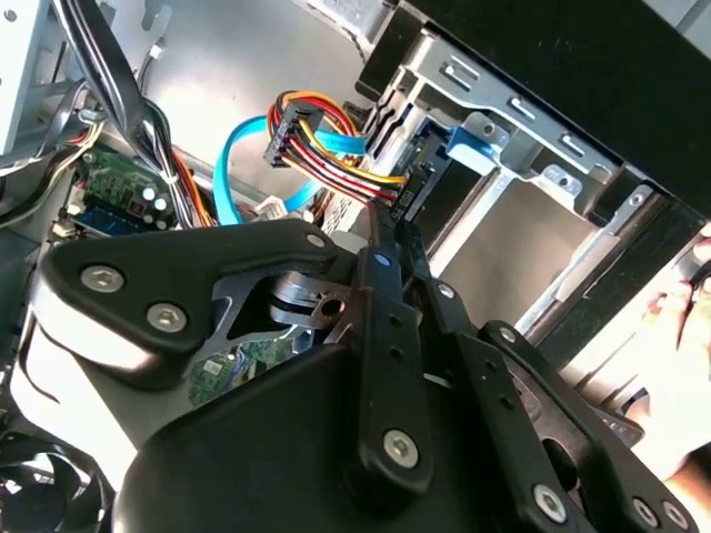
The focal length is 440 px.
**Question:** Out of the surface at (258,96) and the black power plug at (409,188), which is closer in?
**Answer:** The black power plug at (409,188).

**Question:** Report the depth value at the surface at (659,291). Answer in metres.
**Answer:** 0.371 m.

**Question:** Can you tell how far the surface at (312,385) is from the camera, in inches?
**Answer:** 3.1 in.

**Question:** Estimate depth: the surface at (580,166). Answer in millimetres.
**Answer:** 146 mm.

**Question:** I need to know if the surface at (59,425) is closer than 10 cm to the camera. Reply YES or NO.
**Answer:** YES.

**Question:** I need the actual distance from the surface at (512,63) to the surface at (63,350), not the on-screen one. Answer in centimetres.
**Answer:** 12.9 cm.

